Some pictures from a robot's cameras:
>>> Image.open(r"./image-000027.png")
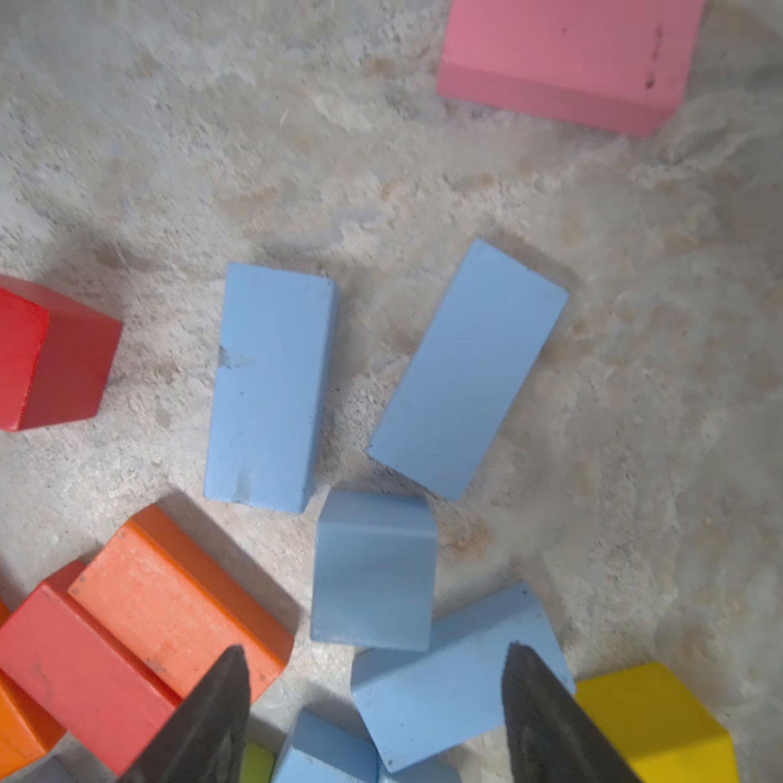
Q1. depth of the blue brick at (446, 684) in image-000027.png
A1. 12.9 centimetres

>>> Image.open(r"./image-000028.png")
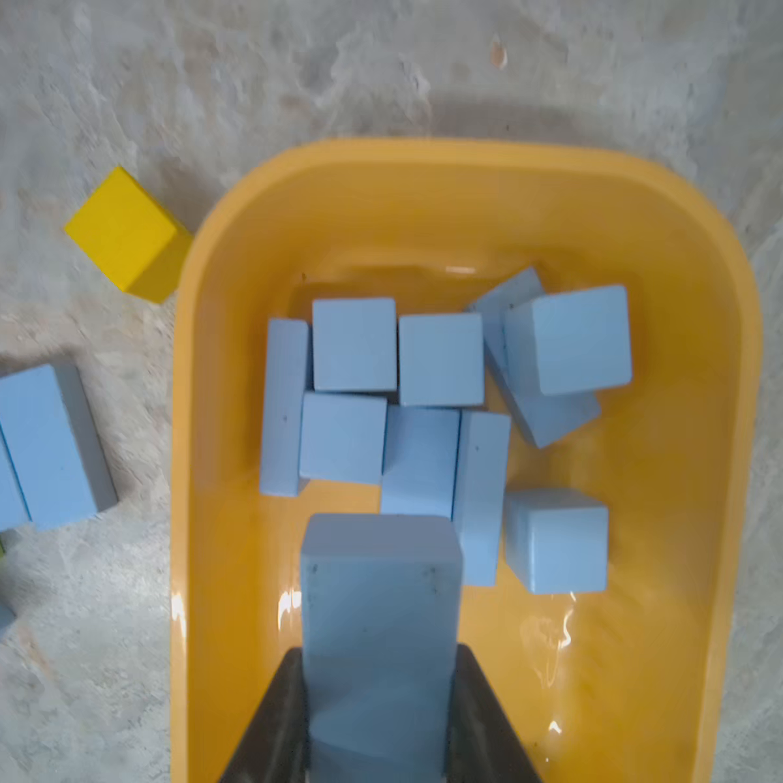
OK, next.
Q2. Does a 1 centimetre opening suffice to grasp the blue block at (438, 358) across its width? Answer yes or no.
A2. No

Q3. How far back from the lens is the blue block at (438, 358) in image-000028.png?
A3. 15.6 centimetres

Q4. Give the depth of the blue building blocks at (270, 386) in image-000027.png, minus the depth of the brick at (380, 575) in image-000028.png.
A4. 4.8 centimetres

